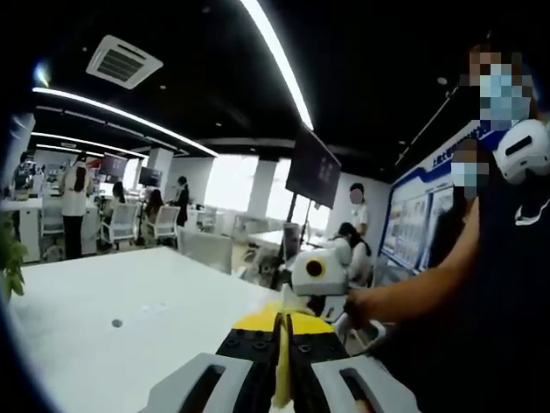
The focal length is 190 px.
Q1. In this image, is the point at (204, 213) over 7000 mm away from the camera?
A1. no

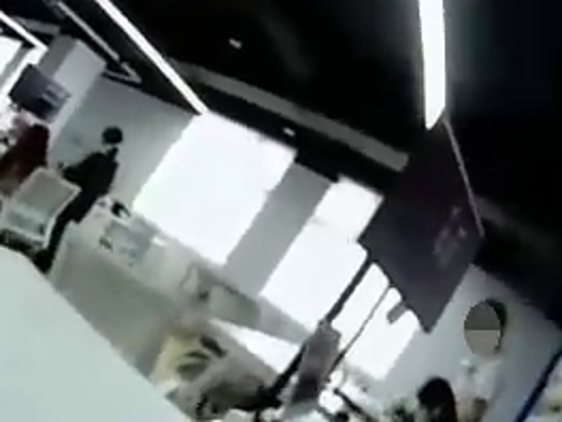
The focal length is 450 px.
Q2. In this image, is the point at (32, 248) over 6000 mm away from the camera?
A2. no

